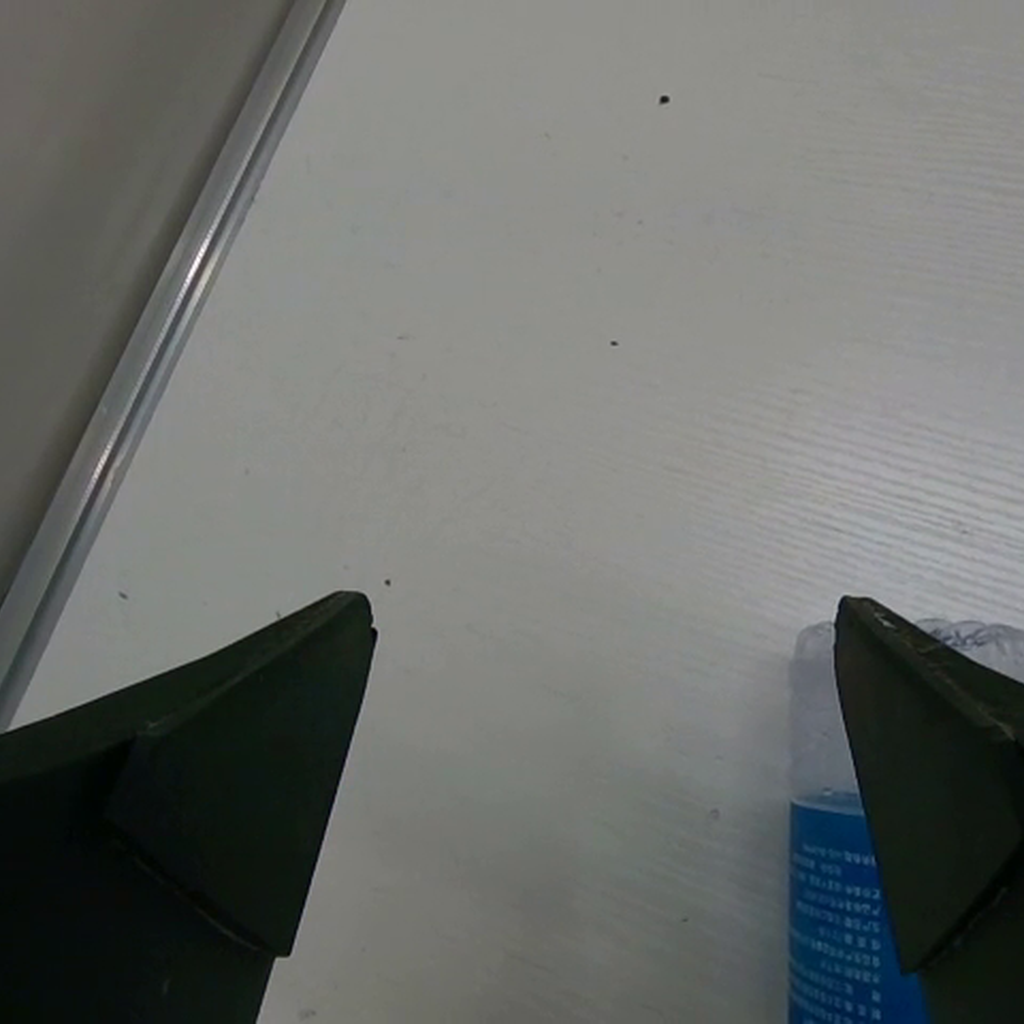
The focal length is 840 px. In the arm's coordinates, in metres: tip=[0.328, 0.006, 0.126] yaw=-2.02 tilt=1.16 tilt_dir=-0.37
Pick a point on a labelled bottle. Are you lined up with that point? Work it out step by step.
Labelled bottle: at (845, 969)
Spot straight below the gripper: (678, 674)
Gap right in the picture ≈ 0.044 m
Gap up in the picture ≈ -0.070 m
Picture right, in the arm's axes = (cos(yaw), sin(yaw)) = (cos(-2.02), sin(-2.02)) = (-0.434, -0.901)
Picture up, in the arm's axes = (-sin(yaw), cos(yaw)) = (0.901, -0.434)
Move = gap right * picture right + gap up * picture up = 0.044 * (-0.434, -0.901) + (-0.070) * (0.901, -0.434) = (-0.082, -0.009) m
New position = tip + move = (0.328, 0.006) + (-0.082, -0.009) = (0.246, -0.003) m
Length of the move = sqrt((-0.082)^2 + (-0.009)^2) = 0.082 m
Lined up (within 0.02 m)? 0.082 >= 0.02, so no
